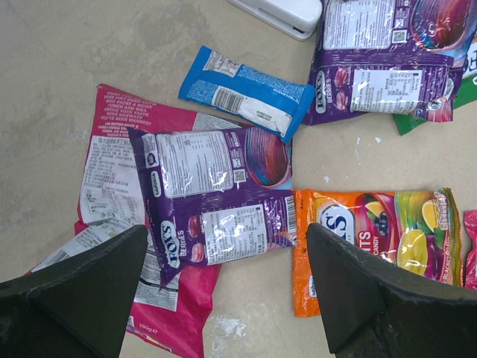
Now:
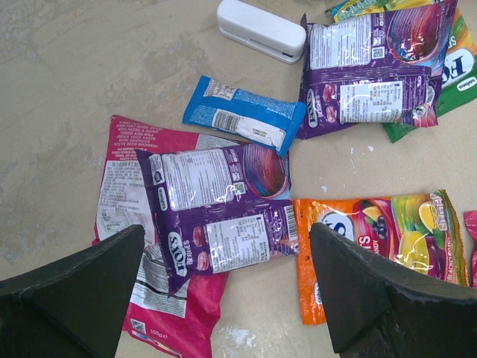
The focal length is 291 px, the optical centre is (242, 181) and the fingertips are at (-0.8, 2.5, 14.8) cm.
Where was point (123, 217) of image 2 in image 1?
[110, 199]
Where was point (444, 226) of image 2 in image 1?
[445, 225]
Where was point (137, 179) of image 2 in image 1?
[127, 159]
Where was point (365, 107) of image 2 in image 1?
[379, 96]
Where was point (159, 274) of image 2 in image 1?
[150, 264]
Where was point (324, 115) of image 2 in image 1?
[334, 102]
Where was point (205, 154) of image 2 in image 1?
[204, 136]
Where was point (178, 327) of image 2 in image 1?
[169, 322]
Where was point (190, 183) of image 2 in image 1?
[186, 168]
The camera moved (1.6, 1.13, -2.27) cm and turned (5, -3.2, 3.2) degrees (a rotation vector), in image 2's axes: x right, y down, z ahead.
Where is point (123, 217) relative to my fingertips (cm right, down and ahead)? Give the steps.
In image 1: (110, 199)
Lens distortion: small
Without the rotation = (110, 199) rotated by (-5, 3.2, -3.2) degrees = (130, 231)
Disparity in y = 231 − 217 = 14 px
Pixels from centre = 231 − 181 = 50 px
Depth = (focal length × move down − pixels from centre × move ahead) ÷ disparity = (291 × 1.13 − 50 × (-2.27)) ÷ 14 = (328.83 − (-113.5)) ÷ 14 = 442.33 ÷ 14 = 31.6 cm
Right of the camera = (x − centre x) × depth ÷ focal length = (123 − 242) × 31.6 ÷ 291 = -12.9 cm
Down from the camera = (y − centre y) × depth ÷ focal length = (217 − 181) × 31.6 ÷ 291 = 3.9 cm
Offset = (right, down, depth) − fingertips = (-12.9, 3.9, 31.6) − (-0.8, 2.5, 14.8) = (-12.1, 1.4, 16.8) cm
Between the fingers? no
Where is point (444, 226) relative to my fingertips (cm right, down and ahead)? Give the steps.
In image 1: (445, 225)
Lens distortion: small
Without the rotation = (445, 225) rotated by (-5, 3.2, -3.2) degrees = (477, 241)
Disparity in x = 477 − 444 = 33 px
Pixels from centre = 477 − 242 = 235 px
Depth = (focal length × move right − pixels from centre × move ahead) ÷ disparity = (291 × 1.6 − 235 × (-2.27)) ÷ 33 = (465.6 − (-533.45)) ÷ 33 = 999.05 ÷ 33 = 30.3 cm
Right of the camera ≈ 21.4 cm
Down from the camera ≈ 4.7 cm
Offset = (right, down, depth) − fingertips = (21.4, 4.7, 30.3) − (-0.8, 2.5, 14.8) = (22.2, 2.2, 15.5) cm
Between the fingers? no
